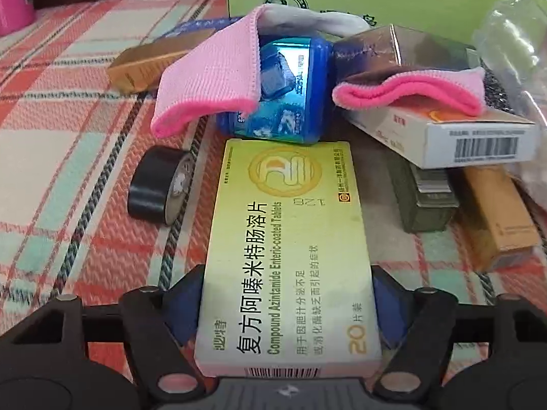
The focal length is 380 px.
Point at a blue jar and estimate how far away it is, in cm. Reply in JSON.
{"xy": [288, 91], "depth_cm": 17.4}
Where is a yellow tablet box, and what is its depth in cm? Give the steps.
Position in the image: (288, 244)
Opposite edges: (206, 256), (369, 259)
Size in the image = sqrt((369 - 206)^2 + (259 - 256)^2) = 163 px
True size: about 6.1 cm
Distance = focal length * true size / size in the image = 380 * 6.1 / 163 = 14.2 cm
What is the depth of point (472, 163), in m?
0.142
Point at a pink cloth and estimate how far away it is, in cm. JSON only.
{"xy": [207, 81], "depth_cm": 16.0}
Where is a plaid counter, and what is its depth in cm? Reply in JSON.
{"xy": [30, 167], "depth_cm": 19.7}
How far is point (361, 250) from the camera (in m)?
0.141
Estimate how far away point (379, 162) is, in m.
0.214
